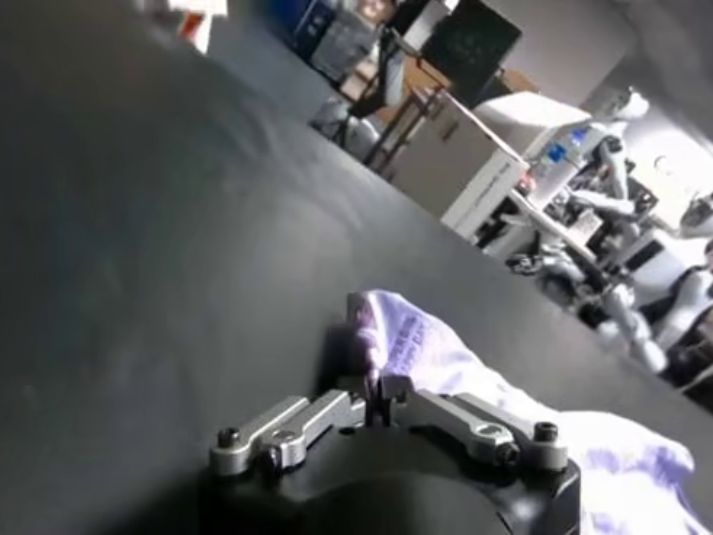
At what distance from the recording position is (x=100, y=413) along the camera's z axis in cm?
14.6

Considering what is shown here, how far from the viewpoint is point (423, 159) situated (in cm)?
167.8

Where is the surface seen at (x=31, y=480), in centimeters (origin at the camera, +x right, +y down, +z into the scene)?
(-8.4, 5.5, 12.1)

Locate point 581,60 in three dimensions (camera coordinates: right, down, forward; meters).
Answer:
(3.080, -2.824, 6.506)

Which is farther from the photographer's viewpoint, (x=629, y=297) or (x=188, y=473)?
(x=629, y=297)

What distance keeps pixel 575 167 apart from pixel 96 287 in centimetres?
143.4

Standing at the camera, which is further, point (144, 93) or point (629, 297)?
point (629, 297)

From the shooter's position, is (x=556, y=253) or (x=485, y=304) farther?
(x=556, y=253)

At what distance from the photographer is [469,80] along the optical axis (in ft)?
6.704

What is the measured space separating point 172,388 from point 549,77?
7562 mm

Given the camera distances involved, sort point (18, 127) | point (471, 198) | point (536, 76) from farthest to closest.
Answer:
1. point (536, 76)
2. point (471, 198)
3. point (18, 127)

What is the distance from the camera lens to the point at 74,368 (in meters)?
0.152

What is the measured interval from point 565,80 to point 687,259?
564.8 centimetres

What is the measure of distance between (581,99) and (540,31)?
3.611 ft

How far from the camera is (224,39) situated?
4139mm

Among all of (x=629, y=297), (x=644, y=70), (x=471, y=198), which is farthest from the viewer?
(x=644, y=70)

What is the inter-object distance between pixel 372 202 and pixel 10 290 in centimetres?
35.4

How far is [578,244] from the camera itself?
4.787 ft

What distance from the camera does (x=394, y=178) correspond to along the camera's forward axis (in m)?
1.862

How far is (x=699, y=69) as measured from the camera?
228.58 inches

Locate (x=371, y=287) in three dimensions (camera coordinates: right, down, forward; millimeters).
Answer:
(10, 14, 336)

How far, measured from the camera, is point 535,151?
2388 mm

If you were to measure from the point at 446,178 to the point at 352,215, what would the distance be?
3.544ft
